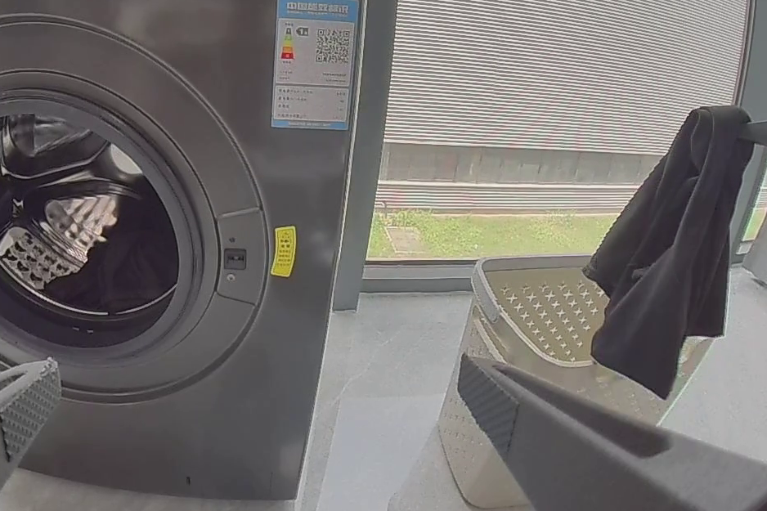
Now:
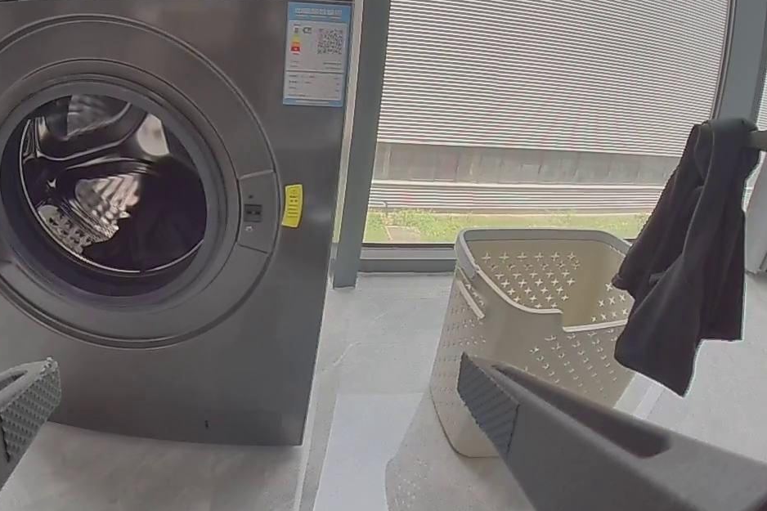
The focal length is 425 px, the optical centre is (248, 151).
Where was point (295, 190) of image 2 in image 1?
[287, 232]
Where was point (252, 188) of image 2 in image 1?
[233, 229]
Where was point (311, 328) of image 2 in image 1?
[306, 385]
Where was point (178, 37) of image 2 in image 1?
[136, 41]
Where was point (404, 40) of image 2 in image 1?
[409, 40]
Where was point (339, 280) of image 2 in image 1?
[340, 305]
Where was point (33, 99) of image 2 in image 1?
out of view
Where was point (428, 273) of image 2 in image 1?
[436, 293]
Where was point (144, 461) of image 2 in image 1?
out of view
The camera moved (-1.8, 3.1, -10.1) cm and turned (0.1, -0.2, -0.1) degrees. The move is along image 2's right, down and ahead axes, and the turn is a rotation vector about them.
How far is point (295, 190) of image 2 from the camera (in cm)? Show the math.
Match in image 1: (287, 232)
Lens distortion: small
With the camera's turn undone = (287, 232) rotated by (-0.1, 0.2, 0.1) degrees = (288, 233)
Parallax in y = 233 - 190 = 43 px
Pixels from centre = 233 - 151 = 82 px
Depth = (focal length · move down - pixels from centre · move ahead) / parallax = (425 · 3.1 - 82 · (-10.1)) / 43 = (1317.5 - (-828.2)) / 43 = 2145.7 / 43 = 49.9 cm
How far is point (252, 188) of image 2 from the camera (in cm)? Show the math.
Match in image 1: (233, 229)
Lens distortion: small
With the camera's turn undone = (233, 229) rotated by (-0.1, 0.2, 0.1) degrees = (234, 230)
Parallax in y = 230 - 188 = 42 px
Pixels from centre = 230 - 151 = 79 px
Depth = (focal length · move down - pixels from centre · move ahead) / parallax = (425 · 3.1 - 79 · (-10.1)) / 42 = (1317.5 - (-797.9)) / 42 = 2115.4 / 42 = 50.4 cm
